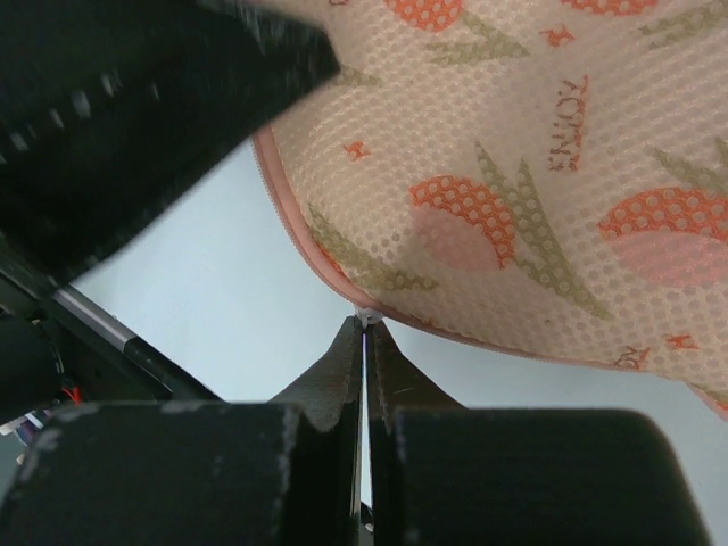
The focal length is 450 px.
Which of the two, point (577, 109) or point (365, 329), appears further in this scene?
point (365, 329)

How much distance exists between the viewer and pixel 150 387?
0.26 meters

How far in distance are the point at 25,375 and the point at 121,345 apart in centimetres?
5.9

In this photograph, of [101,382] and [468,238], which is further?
[101,382]

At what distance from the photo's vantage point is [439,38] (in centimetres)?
11.7

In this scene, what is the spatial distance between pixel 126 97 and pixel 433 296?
8.8 cm

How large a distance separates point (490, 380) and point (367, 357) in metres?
0.09

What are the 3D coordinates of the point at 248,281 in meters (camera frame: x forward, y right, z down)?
(0.215, -0.058, 0.003)

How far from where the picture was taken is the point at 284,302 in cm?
20.9

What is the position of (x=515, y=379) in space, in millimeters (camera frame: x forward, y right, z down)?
(170, 56, 40)

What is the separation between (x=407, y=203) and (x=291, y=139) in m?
0.04

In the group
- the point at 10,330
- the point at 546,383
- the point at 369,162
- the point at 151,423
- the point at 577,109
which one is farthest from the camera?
the point at 10,330

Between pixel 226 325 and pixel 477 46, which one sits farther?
pixel 226 325

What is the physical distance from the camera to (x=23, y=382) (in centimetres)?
26.1

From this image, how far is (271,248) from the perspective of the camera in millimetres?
205

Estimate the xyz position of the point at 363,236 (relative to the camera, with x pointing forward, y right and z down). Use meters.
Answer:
(0.131, -0.002, -0.012)

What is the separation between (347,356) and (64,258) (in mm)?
64

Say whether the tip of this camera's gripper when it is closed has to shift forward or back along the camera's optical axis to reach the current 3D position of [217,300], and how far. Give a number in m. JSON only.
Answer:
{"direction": "forward", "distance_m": 0.077}

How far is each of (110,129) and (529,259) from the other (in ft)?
0.33

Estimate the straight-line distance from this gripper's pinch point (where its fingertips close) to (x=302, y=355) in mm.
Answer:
72

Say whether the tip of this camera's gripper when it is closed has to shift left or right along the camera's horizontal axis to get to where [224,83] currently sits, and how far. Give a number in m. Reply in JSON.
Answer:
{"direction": "left", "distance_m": 0.031}

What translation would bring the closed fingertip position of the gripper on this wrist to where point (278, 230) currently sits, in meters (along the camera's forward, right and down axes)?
(0.052, -0.040, -0.037)

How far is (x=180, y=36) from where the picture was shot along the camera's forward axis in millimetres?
91

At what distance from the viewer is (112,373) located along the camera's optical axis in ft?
0.89

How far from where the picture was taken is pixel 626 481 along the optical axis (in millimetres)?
31

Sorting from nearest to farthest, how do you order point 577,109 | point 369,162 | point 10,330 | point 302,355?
point 577,109, point 369,162, point 302,355, point 10,330

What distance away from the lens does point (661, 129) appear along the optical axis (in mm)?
98
